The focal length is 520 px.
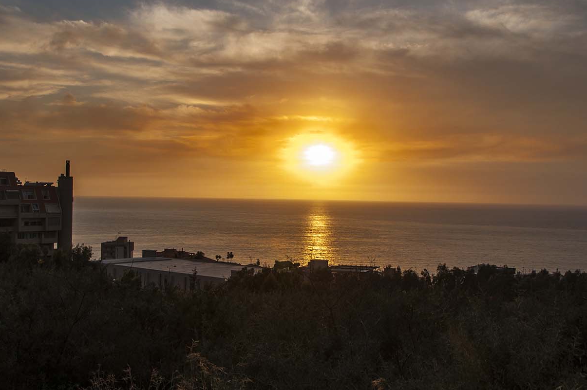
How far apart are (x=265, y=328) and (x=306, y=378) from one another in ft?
7.91

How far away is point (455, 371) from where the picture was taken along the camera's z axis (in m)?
4.60

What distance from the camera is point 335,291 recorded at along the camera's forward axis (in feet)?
33.9

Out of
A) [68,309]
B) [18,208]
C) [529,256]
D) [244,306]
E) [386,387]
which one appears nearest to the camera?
[386,387]

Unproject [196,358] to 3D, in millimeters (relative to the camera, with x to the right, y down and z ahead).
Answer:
(-1021, 1729, 5510)

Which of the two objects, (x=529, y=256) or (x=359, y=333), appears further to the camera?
(x=529, y=256)

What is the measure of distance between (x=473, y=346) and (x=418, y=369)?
74 centimetres

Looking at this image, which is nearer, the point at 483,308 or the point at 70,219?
the point at 483,308

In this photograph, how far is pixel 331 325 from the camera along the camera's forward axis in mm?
7712

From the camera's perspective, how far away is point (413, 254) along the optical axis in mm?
79432

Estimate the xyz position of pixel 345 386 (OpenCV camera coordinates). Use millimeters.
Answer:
(506, 1854, 5032)

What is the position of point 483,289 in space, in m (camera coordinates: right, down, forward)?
(6.31, 3.14, 17.15)

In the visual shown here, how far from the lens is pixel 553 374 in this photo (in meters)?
4.21

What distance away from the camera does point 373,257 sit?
7442 centimetres

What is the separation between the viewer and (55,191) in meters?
61.7

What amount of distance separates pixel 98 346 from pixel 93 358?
15cm

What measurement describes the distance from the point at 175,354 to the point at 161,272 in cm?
2582

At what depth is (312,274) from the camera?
52.8 feet

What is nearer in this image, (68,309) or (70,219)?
(68,309)

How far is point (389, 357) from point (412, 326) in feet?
3.04

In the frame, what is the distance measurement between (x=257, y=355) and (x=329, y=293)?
486 cm

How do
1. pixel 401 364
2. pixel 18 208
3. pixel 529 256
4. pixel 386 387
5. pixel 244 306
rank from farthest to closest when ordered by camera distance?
pixel 529 256
pixel 18 208
pixel 244 306
pixel 401 364
pixel 386 387

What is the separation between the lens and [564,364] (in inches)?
176
